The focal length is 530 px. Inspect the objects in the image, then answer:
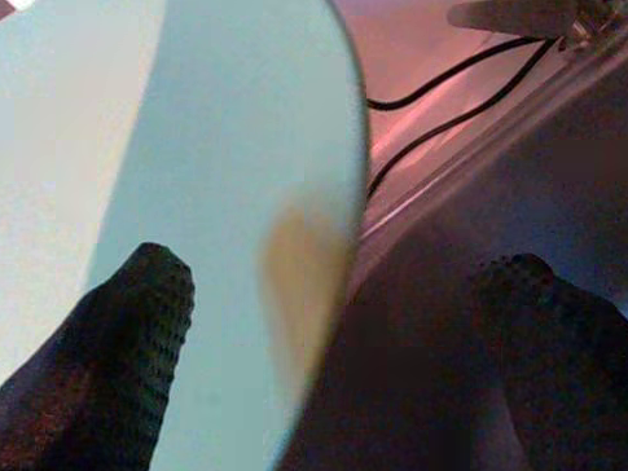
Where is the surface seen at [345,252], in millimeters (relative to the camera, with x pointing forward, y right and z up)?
(101, 6, -3)

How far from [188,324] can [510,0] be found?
0.297 metres

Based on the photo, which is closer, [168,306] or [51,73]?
[168,306]

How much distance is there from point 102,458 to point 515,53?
0.397m

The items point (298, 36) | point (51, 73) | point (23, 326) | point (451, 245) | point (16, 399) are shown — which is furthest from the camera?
point (451, 245)

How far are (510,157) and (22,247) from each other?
28.7 centimetres

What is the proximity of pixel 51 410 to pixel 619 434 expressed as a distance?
0.227 ft

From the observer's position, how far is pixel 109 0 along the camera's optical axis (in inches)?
7.21

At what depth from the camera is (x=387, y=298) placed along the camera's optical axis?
1.263 feet

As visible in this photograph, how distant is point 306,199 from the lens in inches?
4.46

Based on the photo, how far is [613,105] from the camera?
1.000ft

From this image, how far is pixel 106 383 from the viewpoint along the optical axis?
65mm

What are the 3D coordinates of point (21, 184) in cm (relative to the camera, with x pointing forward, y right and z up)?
(19.1, -11.0, 1.9)

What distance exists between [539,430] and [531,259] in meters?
0.030

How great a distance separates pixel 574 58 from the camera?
1.084ft

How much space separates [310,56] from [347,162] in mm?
32

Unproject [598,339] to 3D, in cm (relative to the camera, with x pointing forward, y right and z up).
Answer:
(7.2, 3.9, -1.4)

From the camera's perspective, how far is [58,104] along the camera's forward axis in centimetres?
19.1

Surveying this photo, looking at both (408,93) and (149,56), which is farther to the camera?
(408,93)

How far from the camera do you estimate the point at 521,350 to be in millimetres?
83

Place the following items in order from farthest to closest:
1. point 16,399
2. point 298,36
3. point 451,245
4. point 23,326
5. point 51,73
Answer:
point 451,245
point 51,73
point 23,326
point 298,36
point 16,399

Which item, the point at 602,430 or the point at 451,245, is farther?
the point at 451,245

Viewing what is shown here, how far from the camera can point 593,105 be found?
0.309 m
